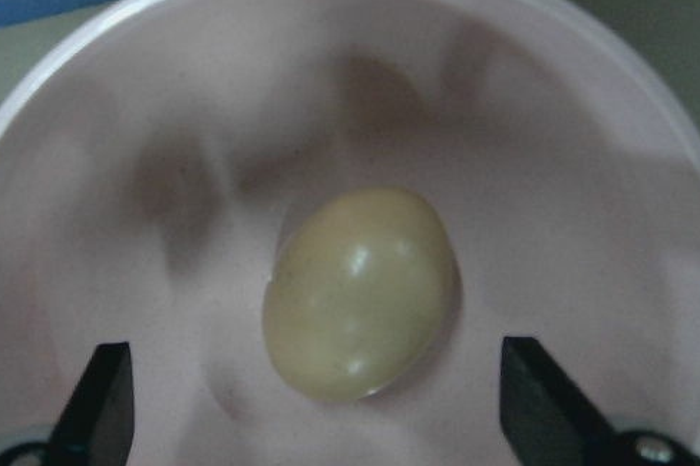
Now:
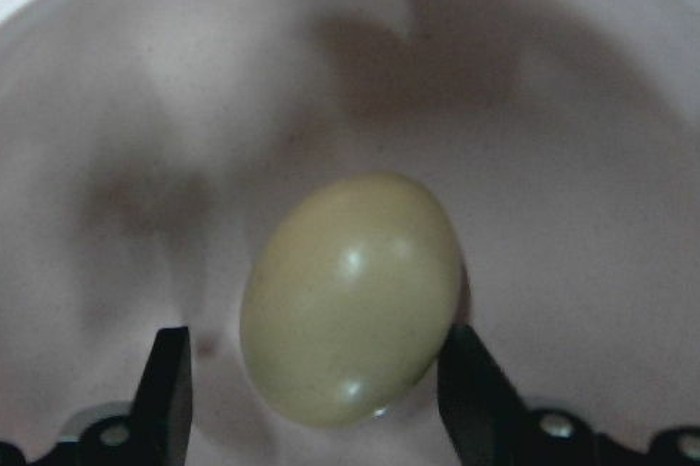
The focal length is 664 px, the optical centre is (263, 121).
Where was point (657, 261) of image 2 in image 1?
[596, 250]
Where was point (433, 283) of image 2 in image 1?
[414, 269]
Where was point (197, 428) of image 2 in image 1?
[213, 403]
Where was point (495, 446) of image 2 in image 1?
on the gripper
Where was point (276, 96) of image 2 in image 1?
[284, 116]
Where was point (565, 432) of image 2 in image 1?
on the gripper
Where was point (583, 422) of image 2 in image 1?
on the gripper
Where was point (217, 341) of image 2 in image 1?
[232, 329]
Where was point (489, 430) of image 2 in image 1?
on the gripper
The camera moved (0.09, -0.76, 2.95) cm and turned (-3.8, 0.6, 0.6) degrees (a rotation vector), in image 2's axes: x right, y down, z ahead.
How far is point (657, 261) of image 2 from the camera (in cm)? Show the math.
In image 1: (596, 250)
Lens distortion: small
Without the rotation = (596, 250) rotated by (3.8, -0.6, -0.6) degrees = (585, 201)
Parallax in x = 585 − 657 = -72 px
Pixels from centre = 585 − 263 = 322 px
Depth = (focal length × move right − pixels from centre × move ahead) ÷ parallax = (664 × 0.09 − 322 × 2.95) ÷ (-72) = (59.76 − 949.9) ÷ (-72) = -890.14 ÷ (-72) = 12.4 cm
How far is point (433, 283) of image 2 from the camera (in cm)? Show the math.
In image 1: (414, 269)
Lens distortion: small
Without the rotation = (414, 269) rotated by (3.8, -0.6, -0.6) degrees = (406, 222)
Parallax in y = 222 − 283 = -61 px
Pixels from centre = 222 − 121 = 101 px
Depth = (focal length × move down − pixels from centre × move ahead) ÷ parallax = (664 × (-0.76) − 101 × 2.95) ÷ (-61) = (-504.64 − 297.95) ÷ (-61) = -802.59 ÷ (-61) = 13.2 cm
